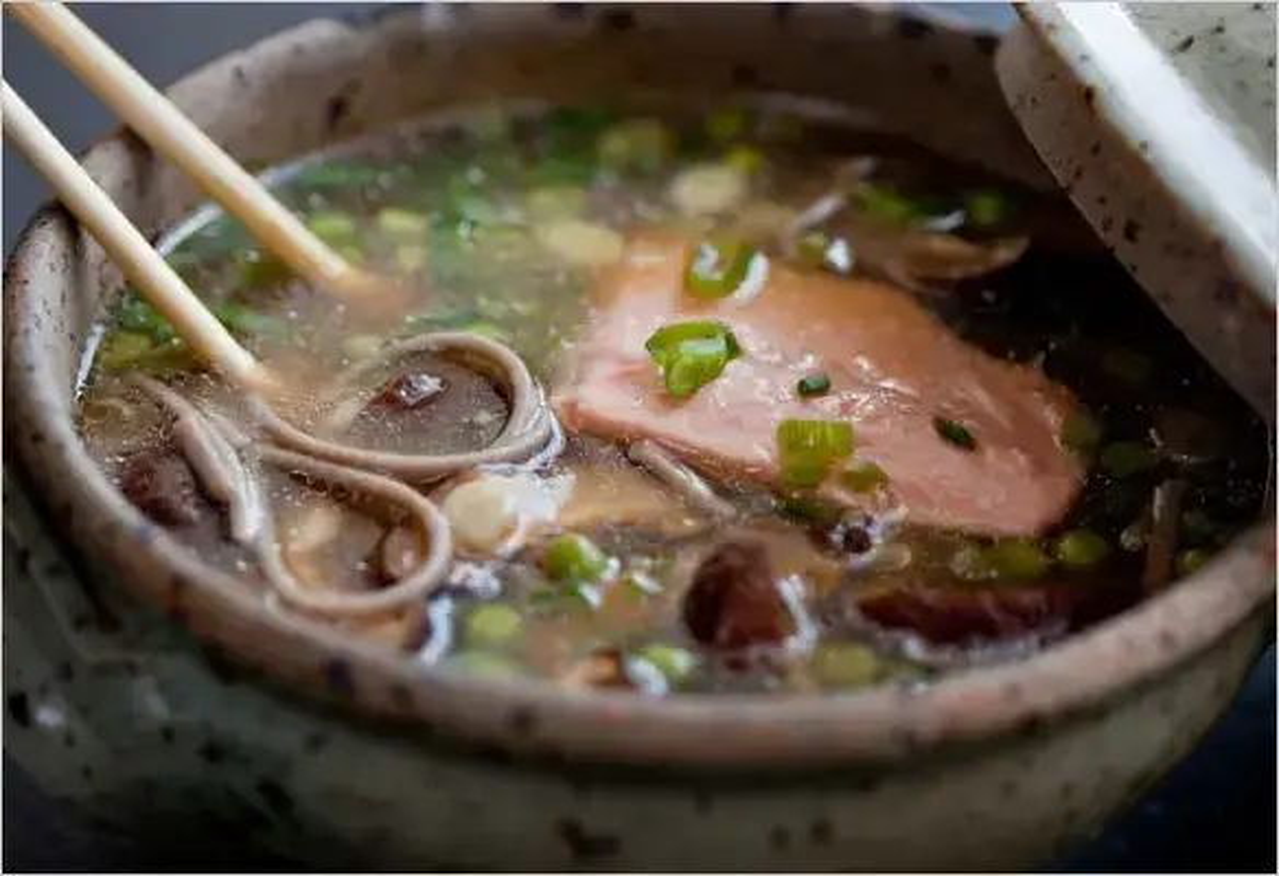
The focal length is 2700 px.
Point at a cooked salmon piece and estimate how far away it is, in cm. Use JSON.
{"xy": [863, 390], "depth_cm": 30.6}
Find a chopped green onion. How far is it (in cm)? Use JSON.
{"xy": [693, 353], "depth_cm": 30.4}
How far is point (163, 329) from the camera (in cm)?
30.5
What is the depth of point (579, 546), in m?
0.276
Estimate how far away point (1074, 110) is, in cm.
28.9
